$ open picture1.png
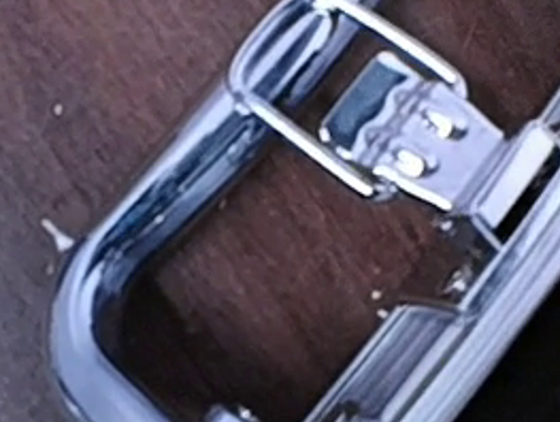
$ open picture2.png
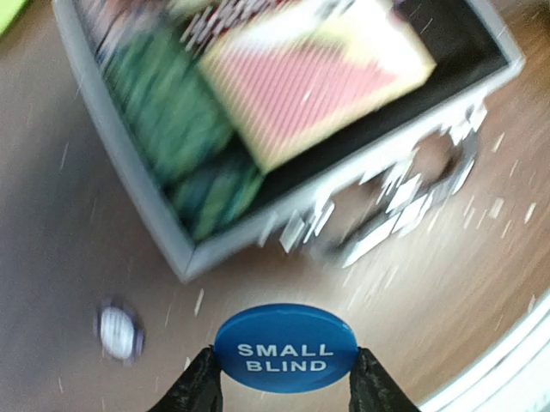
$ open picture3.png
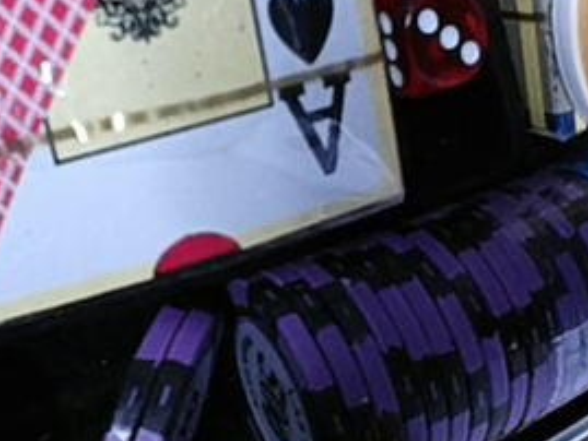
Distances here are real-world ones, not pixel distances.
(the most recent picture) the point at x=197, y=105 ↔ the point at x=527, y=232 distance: 0.053 metres
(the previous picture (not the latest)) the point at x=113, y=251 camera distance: 0.156 metres
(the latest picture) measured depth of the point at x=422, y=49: 0.109 metres
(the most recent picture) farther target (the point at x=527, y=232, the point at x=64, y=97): The point at x=527, y=232
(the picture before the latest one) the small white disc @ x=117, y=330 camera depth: 0.161 metres
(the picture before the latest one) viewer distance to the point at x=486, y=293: 0.151 metres
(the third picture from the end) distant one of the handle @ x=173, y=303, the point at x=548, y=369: The handle @ x=173, y=303
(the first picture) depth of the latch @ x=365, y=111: 0.086 metres
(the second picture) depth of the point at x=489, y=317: 0.152 metres
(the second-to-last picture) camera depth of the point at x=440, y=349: 0.155 metres
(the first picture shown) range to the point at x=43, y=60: 0.097 metres
